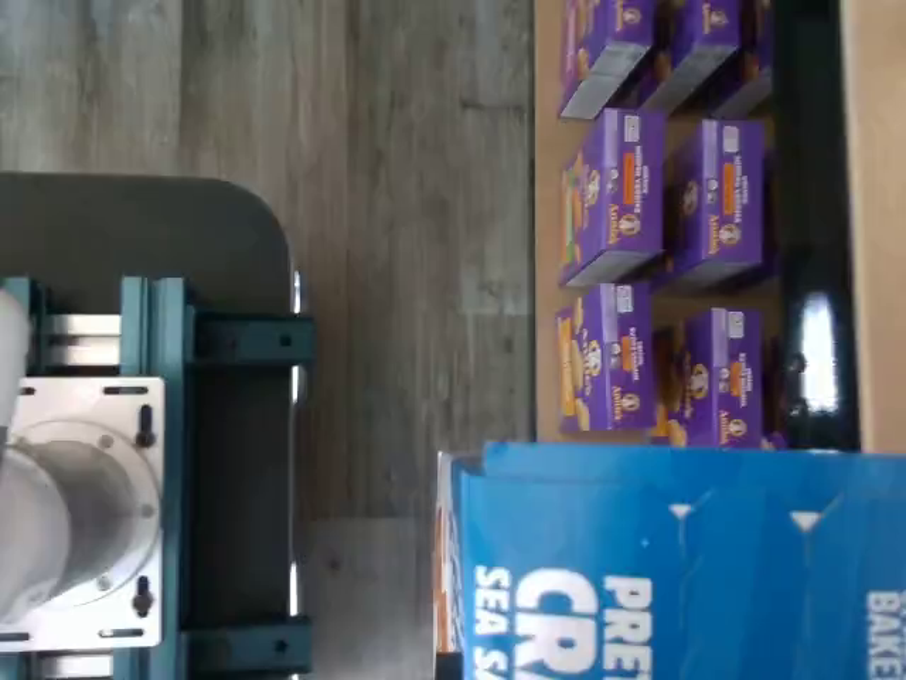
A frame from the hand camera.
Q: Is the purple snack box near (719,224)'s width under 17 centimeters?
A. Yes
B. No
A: A
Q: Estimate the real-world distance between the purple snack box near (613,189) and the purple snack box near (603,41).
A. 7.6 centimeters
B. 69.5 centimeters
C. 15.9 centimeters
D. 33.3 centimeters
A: C
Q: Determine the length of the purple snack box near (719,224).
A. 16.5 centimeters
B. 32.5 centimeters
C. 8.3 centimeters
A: A
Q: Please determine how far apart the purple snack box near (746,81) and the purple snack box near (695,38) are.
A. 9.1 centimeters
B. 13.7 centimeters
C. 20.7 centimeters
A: A
